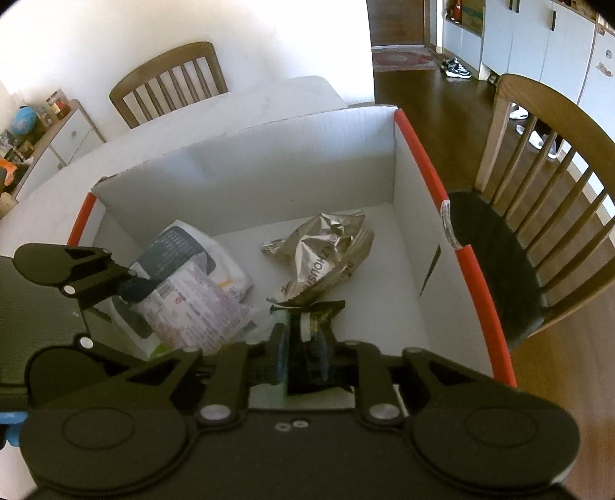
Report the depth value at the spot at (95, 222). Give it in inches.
Estimated at 8.3 in.
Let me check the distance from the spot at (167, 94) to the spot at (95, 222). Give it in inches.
Close to 40.4 in.
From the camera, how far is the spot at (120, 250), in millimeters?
I'd say 245 mm.
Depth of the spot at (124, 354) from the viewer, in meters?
The camera is 0.115 m from the spot at (124, 354).
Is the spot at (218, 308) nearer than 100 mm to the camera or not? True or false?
false
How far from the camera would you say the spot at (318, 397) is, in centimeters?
18.8 cm or so.
